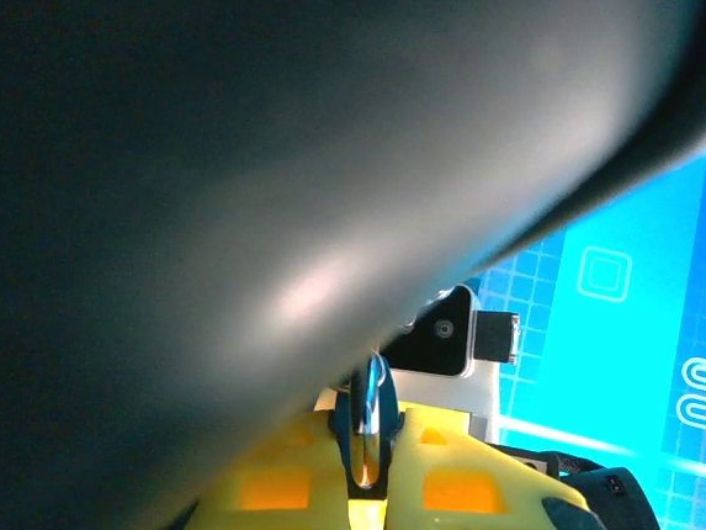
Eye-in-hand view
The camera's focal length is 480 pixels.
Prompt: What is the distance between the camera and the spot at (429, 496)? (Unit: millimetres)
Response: 68

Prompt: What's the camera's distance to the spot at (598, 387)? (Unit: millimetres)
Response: 687

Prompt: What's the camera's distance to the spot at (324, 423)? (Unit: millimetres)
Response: 84

